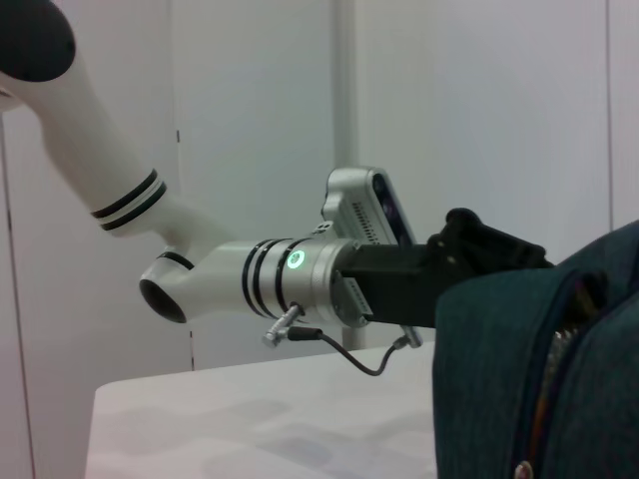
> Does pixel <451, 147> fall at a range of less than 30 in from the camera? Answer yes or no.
No
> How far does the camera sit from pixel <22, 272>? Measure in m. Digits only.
1.329
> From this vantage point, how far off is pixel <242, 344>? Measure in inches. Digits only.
57.9
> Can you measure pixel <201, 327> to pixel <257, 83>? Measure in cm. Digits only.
59.5
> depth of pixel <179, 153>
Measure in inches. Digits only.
56.0
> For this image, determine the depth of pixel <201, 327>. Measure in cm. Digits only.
145.6
